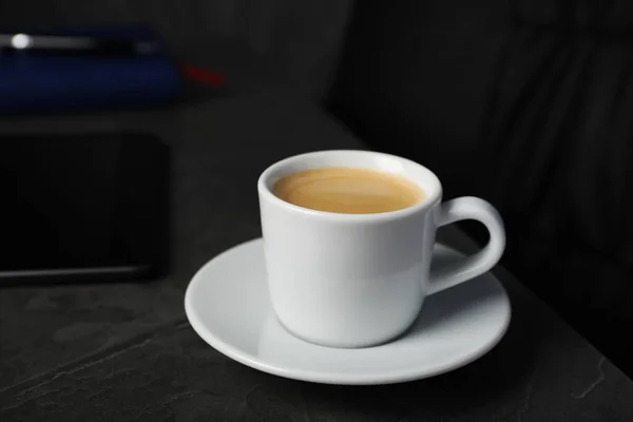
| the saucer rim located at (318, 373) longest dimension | 10.1 cm |
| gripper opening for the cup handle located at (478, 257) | 2.6 cm |
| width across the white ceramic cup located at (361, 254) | 7.0 cm |
